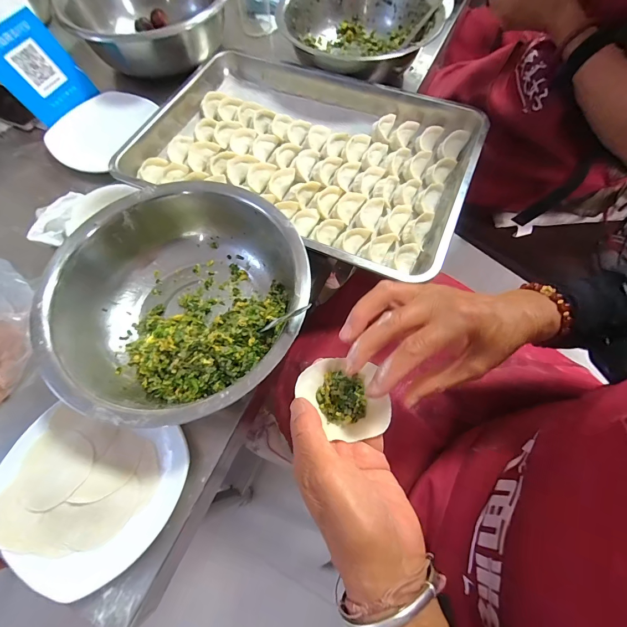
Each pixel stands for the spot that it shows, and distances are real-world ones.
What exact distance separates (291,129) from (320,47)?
0.906ft

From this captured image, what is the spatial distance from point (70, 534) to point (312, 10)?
0.890m

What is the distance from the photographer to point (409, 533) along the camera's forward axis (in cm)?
19.7

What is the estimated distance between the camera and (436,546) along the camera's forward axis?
1.023 feet

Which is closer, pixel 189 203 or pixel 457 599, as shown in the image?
pixel 457 599

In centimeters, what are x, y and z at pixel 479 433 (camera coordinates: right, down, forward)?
(18.6, 13.4, 36.4)

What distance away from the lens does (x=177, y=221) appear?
42.4 cm

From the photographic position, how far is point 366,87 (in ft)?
1.791

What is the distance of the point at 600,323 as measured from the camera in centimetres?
25.0

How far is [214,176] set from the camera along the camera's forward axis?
0.487 metres

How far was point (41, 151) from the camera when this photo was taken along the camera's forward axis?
0.545m

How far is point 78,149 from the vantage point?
0.543 m

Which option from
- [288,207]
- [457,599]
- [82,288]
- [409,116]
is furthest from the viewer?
[409,116]

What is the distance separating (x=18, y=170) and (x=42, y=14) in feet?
1.526

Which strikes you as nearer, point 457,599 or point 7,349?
point 457,599

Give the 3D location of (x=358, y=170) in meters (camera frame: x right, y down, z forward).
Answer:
(0.068, -0.220, 0.501)

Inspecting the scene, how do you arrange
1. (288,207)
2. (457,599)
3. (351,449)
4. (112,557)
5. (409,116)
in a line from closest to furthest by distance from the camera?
(351,449) → (457,599) → (112,557) → (288,207) → (409,116)

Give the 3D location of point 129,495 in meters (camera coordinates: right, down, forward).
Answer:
(-0.184, 0.182, 0.327)

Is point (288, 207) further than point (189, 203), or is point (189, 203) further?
point (288, 207)

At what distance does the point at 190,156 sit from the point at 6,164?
13.04 inches

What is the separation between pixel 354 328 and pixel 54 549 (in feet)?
1.153

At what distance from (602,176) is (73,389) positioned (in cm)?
82.9

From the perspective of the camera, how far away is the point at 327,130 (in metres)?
0.534
